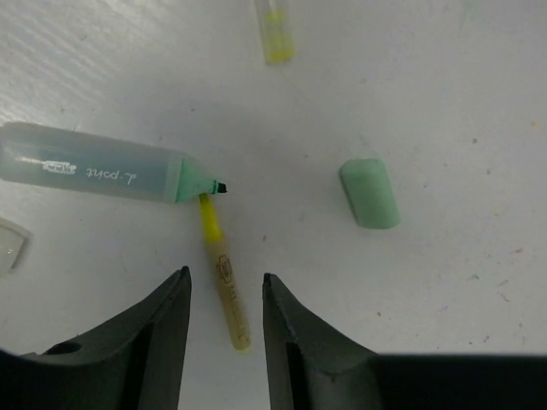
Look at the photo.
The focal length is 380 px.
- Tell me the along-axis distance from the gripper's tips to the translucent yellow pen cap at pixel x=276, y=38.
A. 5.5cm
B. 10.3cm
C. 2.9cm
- B
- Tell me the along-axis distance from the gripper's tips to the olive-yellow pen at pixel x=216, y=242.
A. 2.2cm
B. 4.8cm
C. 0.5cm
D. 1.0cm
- B
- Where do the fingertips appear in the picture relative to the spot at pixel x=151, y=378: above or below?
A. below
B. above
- B
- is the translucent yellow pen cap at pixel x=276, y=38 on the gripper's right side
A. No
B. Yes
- B
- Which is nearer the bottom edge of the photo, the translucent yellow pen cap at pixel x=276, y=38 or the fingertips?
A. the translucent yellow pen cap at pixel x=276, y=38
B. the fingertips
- B
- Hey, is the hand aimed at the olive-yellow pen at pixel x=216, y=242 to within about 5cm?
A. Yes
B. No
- A
